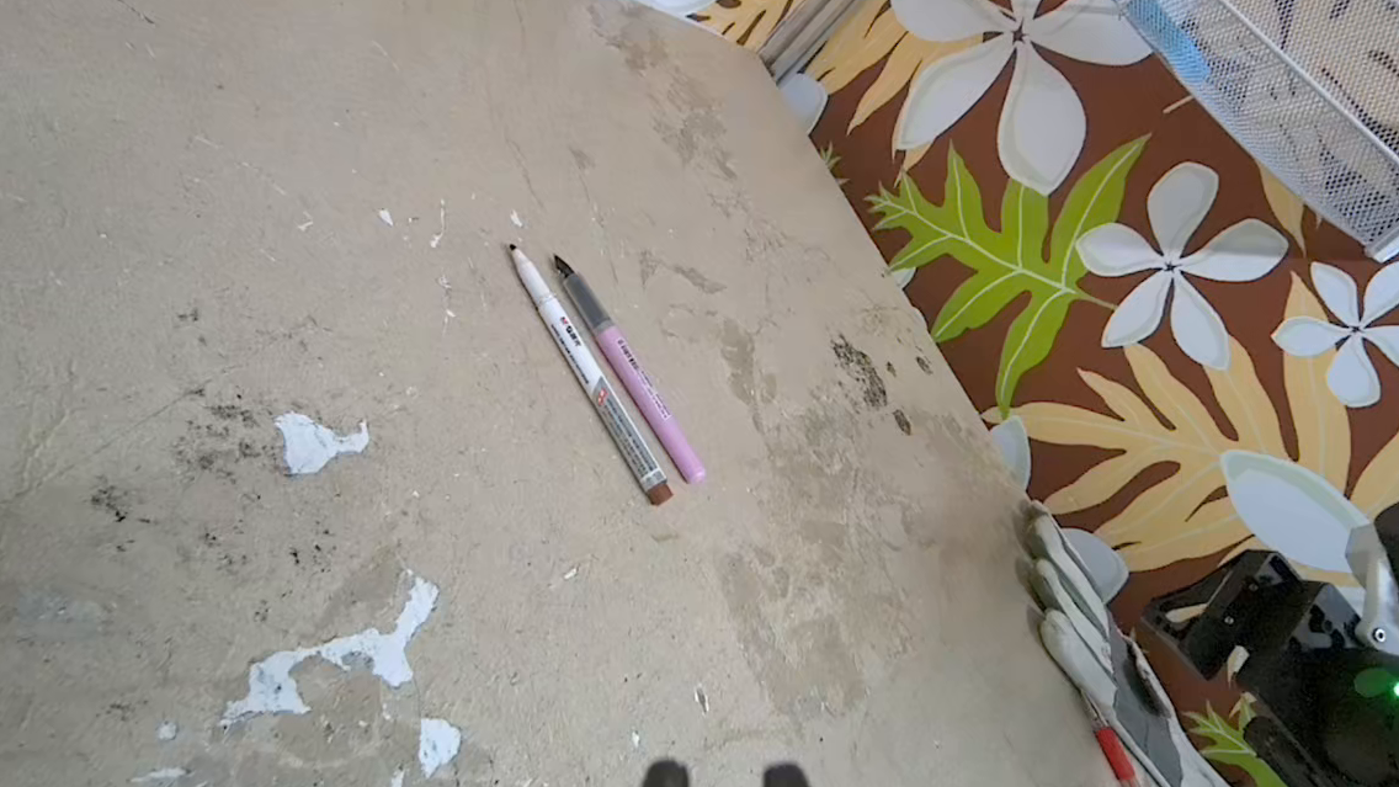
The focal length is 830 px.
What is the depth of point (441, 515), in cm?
28.9
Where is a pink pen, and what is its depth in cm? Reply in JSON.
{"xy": [574, 286], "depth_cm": 39.9}
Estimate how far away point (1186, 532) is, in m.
0.666
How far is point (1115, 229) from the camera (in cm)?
69.1
